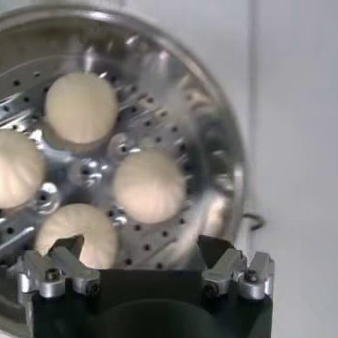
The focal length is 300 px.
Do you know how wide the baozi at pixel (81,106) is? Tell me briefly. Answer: Just about 0.075 m.
